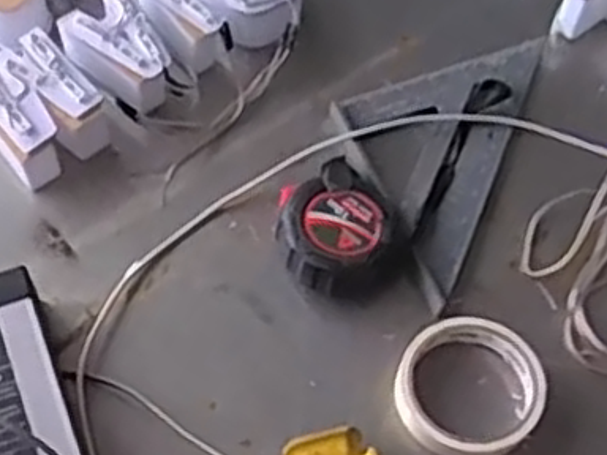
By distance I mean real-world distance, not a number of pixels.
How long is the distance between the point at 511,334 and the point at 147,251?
0.25m

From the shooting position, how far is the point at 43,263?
707mm

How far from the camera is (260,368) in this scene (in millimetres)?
678

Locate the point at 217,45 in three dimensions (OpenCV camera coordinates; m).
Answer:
(-0.065, -0.137, 0.774)

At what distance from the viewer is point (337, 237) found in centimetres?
69.0

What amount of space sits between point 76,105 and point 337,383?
26.8 cm

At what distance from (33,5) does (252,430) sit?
1.201ft

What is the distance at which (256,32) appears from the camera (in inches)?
30.64

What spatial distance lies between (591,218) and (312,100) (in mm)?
224

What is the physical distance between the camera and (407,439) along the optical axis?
65.9cm

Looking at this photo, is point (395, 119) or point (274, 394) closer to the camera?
point (274, 394)

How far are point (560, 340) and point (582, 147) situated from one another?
0.16m

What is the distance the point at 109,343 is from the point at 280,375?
0.12 meters

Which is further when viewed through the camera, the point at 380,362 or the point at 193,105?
the point at 193,105

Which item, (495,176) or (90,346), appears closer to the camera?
(90,346)

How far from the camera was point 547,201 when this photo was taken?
0.76 metres

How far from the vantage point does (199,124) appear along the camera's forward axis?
779 millimetres

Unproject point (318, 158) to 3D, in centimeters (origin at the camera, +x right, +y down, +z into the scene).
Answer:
(1.0, -4.9, 73.9)

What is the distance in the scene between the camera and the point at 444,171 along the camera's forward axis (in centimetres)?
75.9

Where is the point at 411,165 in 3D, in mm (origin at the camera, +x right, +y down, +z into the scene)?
(77, -45, 754)

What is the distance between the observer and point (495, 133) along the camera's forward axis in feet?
2.56
